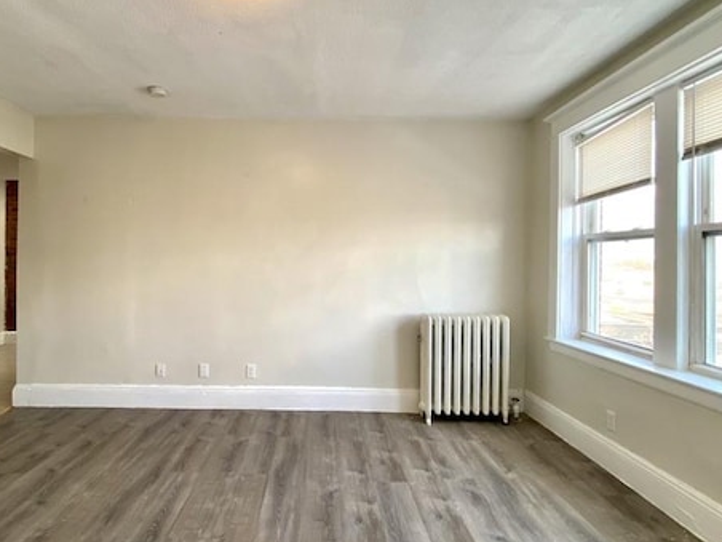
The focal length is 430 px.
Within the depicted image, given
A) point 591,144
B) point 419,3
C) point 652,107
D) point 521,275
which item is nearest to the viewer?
point 419,3

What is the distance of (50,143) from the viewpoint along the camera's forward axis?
11.6 feet

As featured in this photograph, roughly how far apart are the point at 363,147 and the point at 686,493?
3.08 metres

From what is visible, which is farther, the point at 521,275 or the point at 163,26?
the point at 521,275

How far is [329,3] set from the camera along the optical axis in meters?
2.03

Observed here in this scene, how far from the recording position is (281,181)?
377 centimetres

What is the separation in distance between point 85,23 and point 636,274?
11.5ft

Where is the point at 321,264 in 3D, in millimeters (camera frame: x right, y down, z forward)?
(-373, -60, 3828)

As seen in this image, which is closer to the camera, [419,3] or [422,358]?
[419,3]

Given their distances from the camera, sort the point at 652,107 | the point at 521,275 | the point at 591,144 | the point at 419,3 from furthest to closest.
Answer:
the point at 521,275 > the point at 591,144 > the point at 652,107 > the point at 419,3

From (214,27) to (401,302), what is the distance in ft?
8.45

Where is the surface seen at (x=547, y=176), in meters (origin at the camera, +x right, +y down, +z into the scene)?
(1.48, -0.77, 3.70)

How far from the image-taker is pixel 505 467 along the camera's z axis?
290 cm

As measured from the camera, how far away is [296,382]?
3.81 metres

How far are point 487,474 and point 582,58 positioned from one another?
2615 mm

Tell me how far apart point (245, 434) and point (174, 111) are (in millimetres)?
2687

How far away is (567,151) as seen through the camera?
3.50 metres

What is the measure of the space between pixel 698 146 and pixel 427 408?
245 centimetres

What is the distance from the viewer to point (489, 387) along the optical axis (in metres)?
3.71

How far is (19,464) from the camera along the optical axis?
2.53 m

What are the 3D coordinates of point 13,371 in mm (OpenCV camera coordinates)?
(-4221, 1220, 4786)

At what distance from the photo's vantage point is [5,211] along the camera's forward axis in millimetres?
6443
